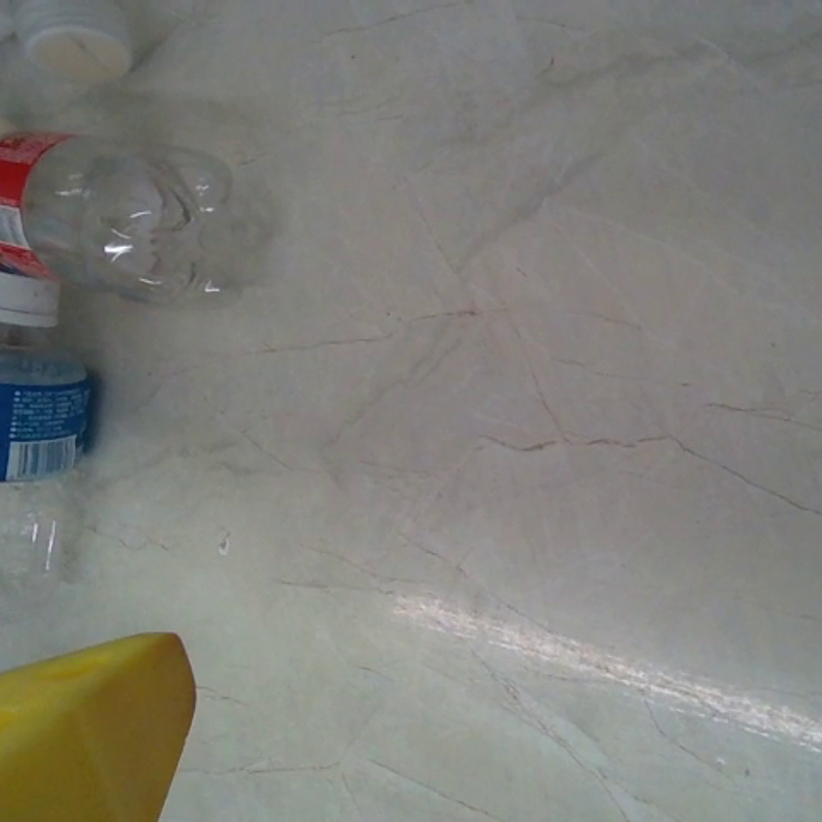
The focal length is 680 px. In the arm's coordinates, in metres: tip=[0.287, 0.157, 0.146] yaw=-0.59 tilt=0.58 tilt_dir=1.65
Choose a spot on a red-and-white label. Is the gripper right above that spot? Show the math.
Red-and-white label: at (4, 170)
Spot straight below the gripper: (680, 515)
Offset right in the image ~ -0.241 m
Offset up in the image ~ 0.128 m
Image right, in the arm's axes = (cos(yaw), sin(yaw)) = (cos(-0.59), sin(-0.59)) = (0.831, -0.556)
Image up, in the arm's axes = (-sin(yaw), cos(yaw)) = (0.556, 0.831)
Move = offset right * image right + offset up * image up = -0.241 * (0.831, -0.556) + 0.128 * (0.556, 0.831) = (-0.129, 0.240) m
Goal = tip + move = (0.287, 0.157) + (-0.129, 0.240) = (0.158, 0.397) m
Length of the move = sqrt((-0.129)**2 + 0.240**2) = 0.272 m
Lined up (within 0.02 m)? 0.272 >= 0.02, so no
